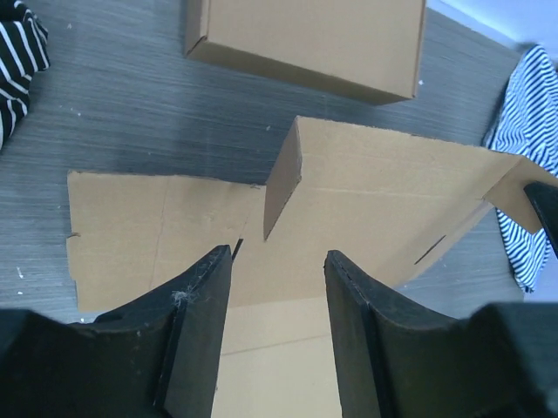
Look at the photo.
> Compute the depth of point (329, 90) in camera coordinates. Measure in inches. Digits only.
15.9
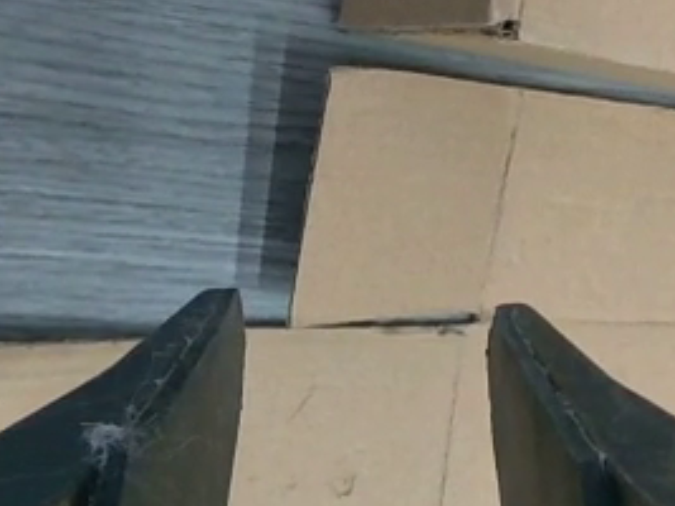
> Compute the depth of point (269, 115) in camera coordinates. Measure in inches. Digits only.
8.4
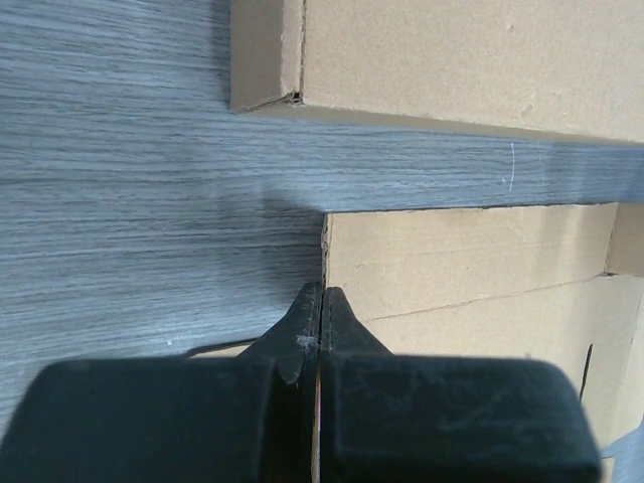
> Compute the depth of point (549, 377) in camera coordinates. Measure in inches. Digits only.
1.3
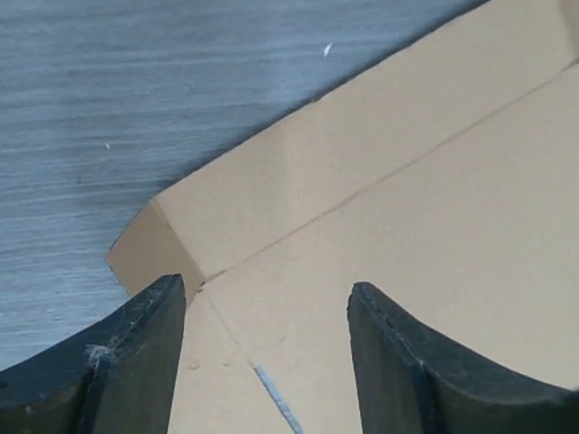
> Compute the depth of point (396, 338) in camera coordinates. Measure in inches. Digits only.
3.9
